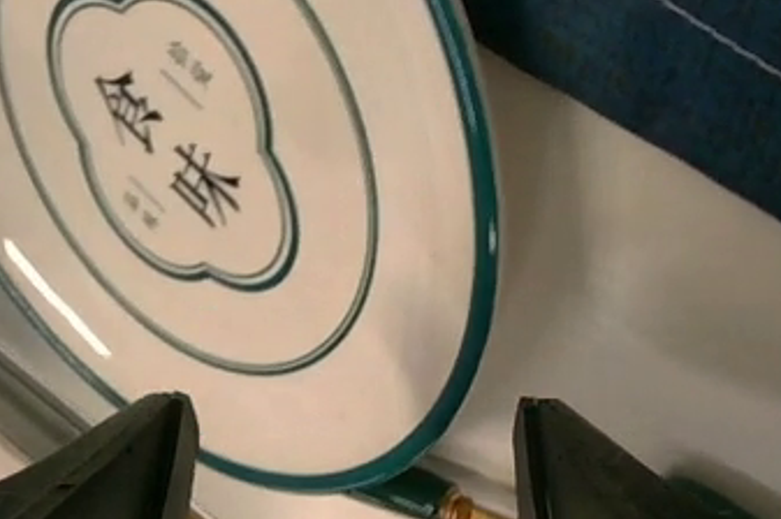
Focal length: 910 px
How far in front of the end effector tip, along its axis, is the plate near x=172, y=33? 8.4 cm.
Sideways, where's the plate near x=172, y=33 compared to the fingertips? Left: 4.0 cm.
